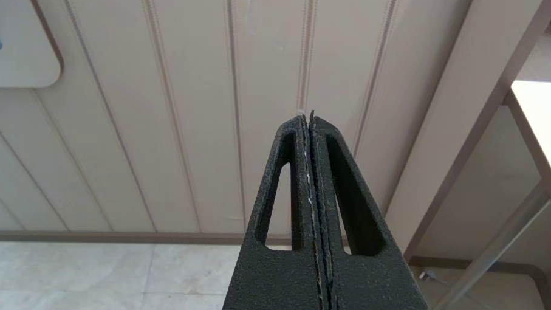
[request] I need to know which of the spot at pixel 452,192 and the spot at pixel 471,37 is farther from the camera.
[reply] spot at pixel 452,192
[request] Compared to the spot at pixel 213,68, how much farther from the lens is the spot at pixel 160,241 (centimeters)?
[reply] 41.4
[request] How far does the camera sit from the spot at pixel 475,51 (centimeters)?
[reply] 52.6
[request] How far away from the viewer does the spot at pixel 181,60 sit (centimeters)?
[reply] 65.8
